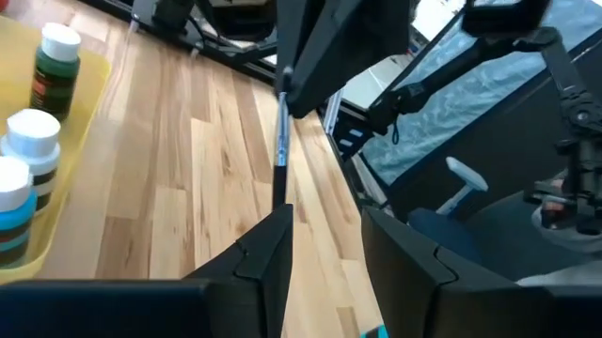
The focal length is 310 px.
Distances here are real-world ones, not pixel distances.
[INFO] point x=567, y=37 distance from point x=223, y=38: 208 cm
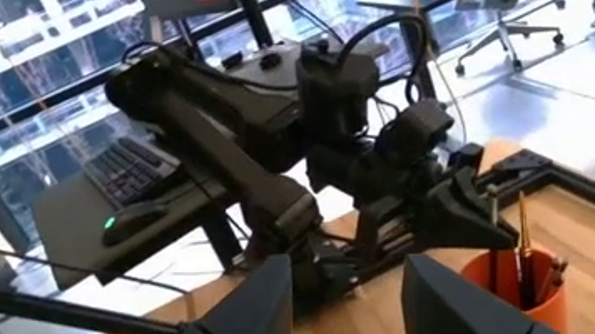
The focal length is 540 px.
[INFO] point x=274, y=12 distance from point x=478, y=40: 137 cm
